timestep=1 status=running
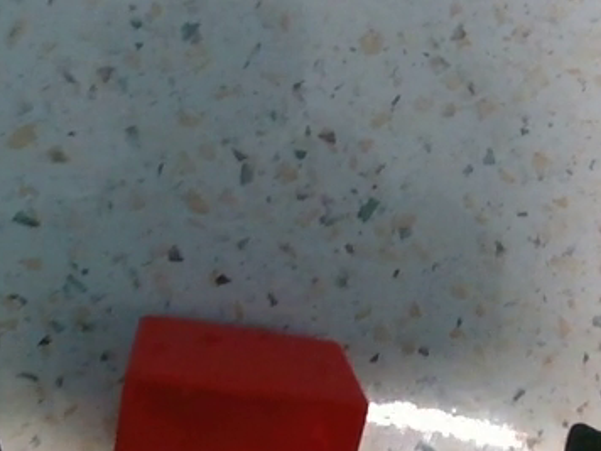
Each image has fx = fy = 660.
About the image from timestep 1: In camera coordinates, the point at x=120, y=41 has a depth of 3.7 inches.
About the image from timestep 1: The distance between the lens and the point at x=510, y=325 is 4.5 inches.
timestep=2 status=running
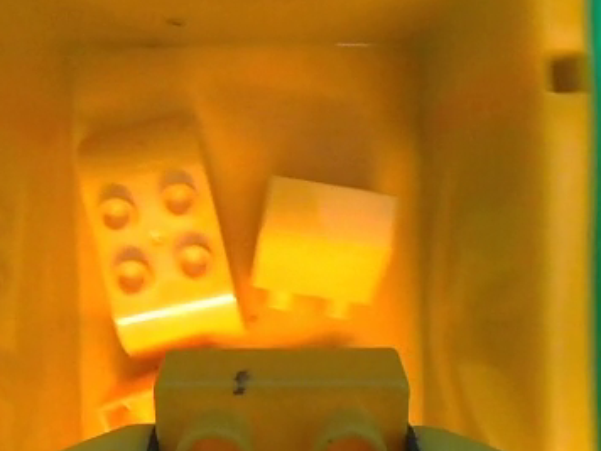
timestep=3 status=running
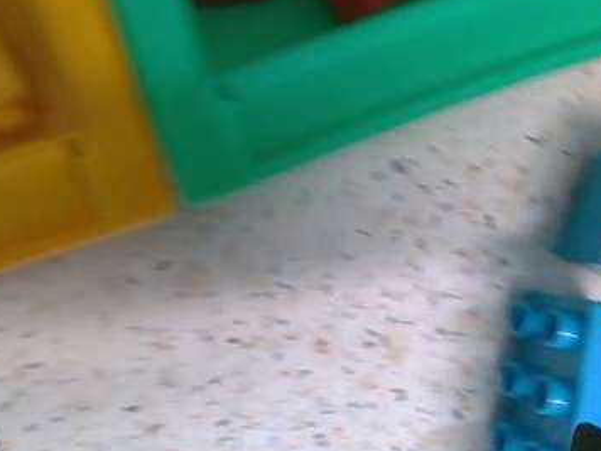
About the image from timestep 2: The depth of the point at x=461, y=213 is 6.0 inches.
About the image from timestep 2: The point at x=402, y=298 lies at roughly 7.3 inches from the camera.
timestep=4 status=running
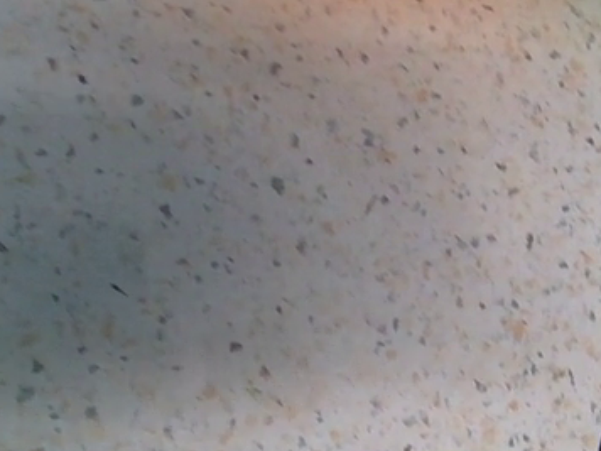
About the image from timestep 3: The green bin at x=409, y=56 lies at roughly 5.3 inches from the camera.
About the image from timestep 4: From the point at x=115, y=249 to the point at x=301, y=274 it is 1.8 inches.
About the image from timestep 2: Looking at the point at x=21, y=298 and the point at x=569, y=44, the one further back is the point at x=21, y=298.
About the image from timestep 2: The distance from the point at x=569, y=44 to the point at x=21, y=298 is 4.7 inches.
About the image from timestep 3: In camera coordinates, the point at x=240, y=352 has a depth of 6.8 inches.
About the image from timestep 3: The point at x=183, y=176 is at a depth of 5.1 inches.
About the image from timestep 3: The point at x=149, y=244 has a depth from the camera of 6.6 inches.
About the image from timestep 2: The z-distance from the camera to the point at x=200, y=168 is 6.5 inches.
